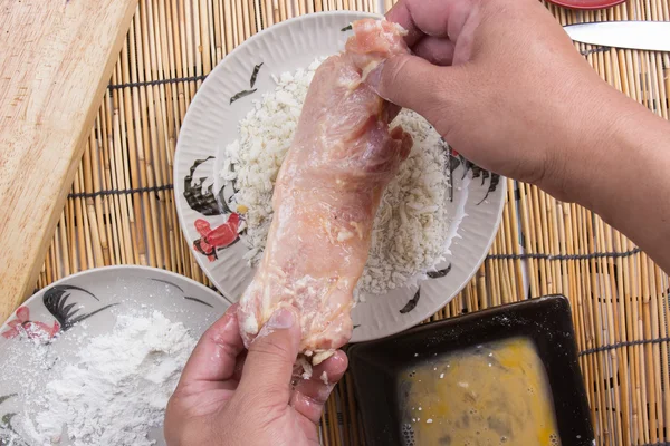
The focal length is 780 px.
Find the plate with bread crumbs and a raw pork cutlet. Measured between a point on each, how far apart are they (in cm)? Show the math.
Plate with bread crumbs: at (257, 147), depth ≈ 47.4 cm
Raw pork cutlet: at (329, 196), depth ≈ 41.9 cm
Gap across the image ≈ 5.5 cm
Depth gap = 47.4 − 41.9 = 5.5 cm
Straight-line distance = √(gap across the image² + depth gap²) = √(5.5² + 5.5²) = 7.8 cm
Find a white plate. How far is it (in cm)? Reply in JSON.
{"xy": [223, 132], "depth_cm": 48.3}
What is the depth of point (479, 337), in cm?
48.5
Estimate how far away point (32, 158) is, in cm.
49.0
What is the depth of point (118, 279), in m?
0.485
